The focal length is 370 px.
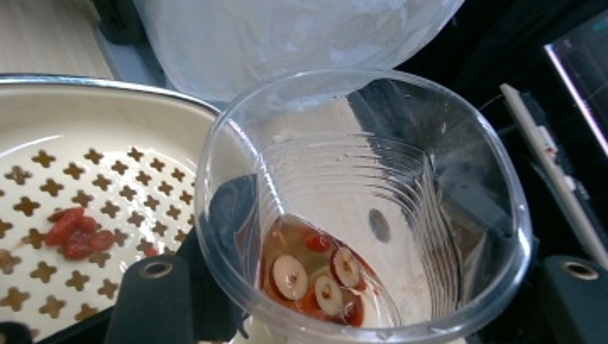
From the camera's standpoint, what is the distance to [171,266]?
0.071 m

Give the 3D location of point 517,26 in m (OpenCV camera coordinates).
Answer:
(1.069, -0.730, 1.825)

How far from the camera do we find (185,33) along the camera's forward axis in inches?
10.22

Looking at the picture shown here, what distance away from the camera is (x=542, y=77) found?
5.423 ft

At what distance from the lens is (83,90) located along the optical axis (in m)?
0.143

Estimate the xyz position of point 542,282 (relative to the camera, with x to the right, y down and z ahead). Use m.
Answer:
(0.044, 0.020, 0.066)

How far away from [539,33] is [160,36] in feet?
6.576

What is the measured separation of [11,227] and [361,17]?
211 millimetres

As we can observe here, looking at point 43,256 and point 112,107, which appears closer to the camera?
point 43,256

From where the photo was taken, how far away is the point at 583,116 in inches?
58.93

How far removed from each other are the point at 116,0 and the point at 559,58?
6.200ft

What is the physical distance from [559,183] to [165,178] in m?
1.402

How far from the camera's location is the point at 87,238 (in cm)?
13.9

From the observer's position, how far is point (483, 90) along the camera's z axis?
1.923 metres

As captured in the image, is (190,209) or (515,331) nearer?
(515,331)

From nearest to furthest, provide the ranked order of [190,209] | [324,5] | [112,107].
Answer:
1. [112,107]
2. [190,209]
3. [324,5]

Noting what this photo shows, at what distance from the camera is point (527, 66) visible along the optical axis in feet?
5.644
